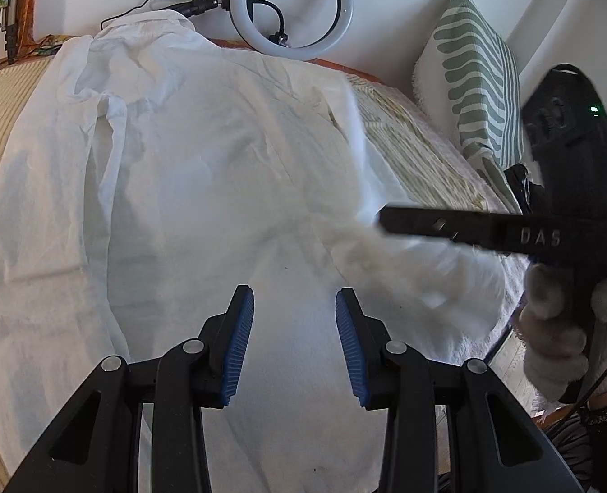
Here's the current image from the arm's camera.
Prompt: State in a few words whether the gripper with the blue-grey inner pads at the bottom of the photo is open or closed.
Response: It is open

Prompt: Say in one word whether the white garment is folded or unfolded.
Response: Unfolded

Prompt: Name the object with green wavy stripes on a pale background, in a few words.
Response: A cushion

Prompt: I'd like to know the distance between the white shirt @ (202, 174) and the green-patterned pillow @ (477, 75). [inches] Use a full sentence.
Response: Going straight from the white shirt @ (202, 174) to the green-patterned pillow @ (477, 75) covers 27.0 in.

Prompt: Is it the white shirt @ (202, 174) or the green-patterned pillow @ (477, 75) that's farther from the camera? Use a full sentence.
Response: Seen from the camera, of the white shirt @ (202, 174) and the green-patterned pillow @ (477, 75) the further one is the green-patterned pillow.

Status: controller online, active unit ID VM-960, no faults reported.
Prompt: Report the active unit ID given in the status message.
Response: The active unit ID is VM-960.

